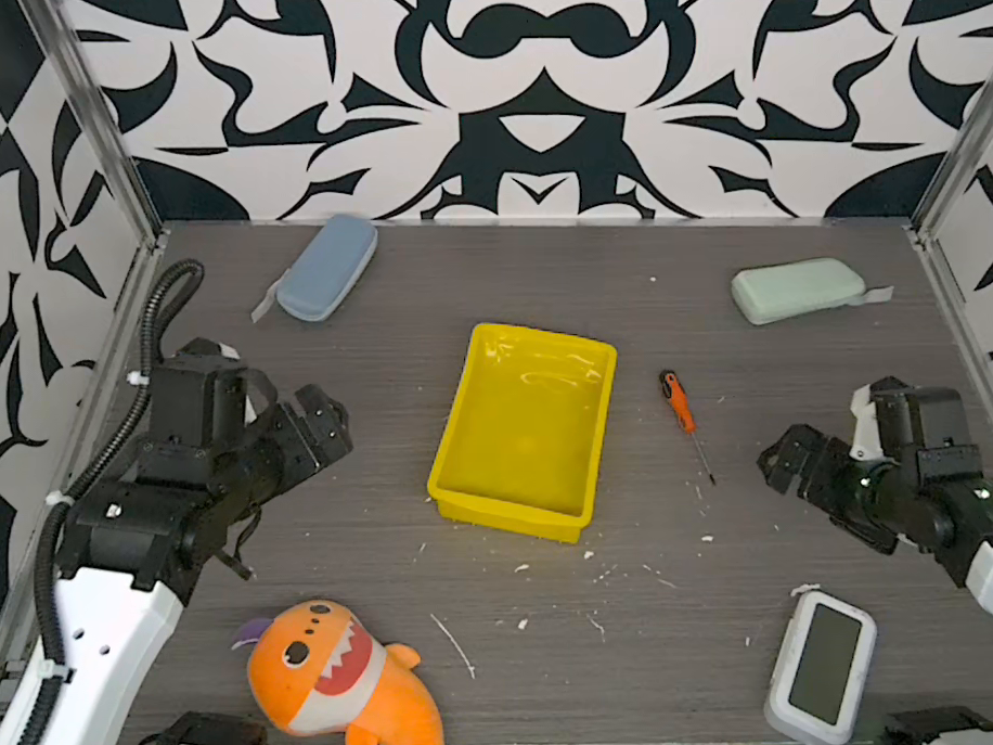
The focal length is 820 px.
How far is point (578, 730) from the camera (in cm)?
79.9
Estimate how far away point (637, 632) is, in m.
0.86
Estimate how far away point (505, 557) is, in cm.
91.2
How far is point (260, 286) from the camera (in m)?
1.12
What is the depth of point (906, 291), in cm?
118.8
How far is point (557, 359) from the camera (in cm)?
104.0
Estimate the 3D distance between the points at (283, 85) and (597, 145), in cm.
44.2
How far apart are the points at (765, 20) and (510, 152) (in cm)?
37.8
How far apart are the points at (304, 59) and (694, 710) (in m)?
0.89
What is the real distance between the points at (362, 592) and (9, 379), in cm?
47.9
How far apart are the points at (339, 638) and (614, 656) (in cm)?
28.2
